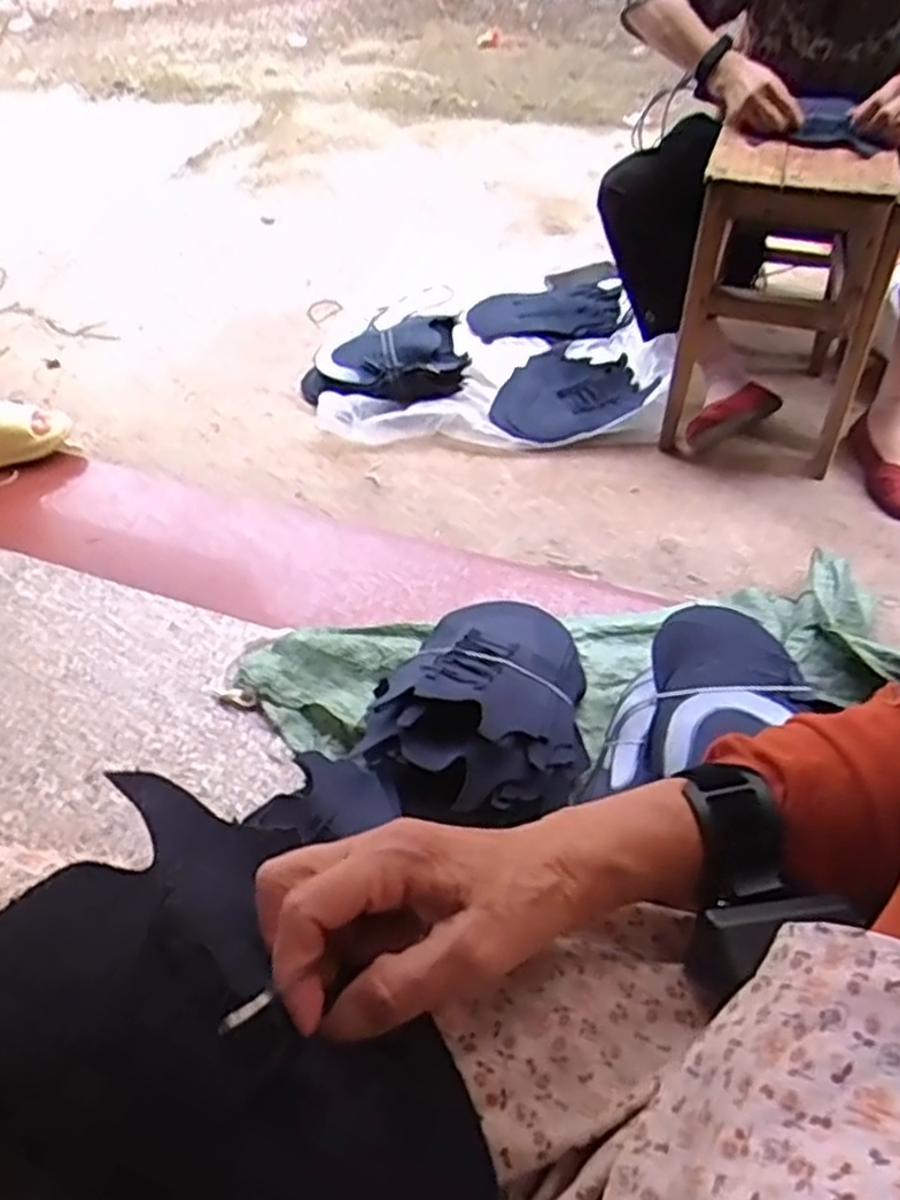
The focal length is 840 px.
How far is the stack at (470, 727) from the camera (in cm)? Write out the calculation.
Endpoints: (351, 754), (588, 754)
True span: about 26.3 cm
Span in pixels = 588 - 351 = 237 px
Distance from the camera = focal length * true span / span in pixels = 840 * 26.3 / 237 = 93.2 cm
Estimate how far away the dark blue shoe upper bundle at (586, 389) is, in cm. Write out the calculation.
Endpoints: (490, 421), (628, 358)
True span: about 27.0 cm
Span in pixels = sqrt((628 - 490)^2 + (421 - 358)^2) = 152 px
Distance from the camera = focal length * true span / span in pixels = 840 * 27.0 / 152 = 149.2 cm
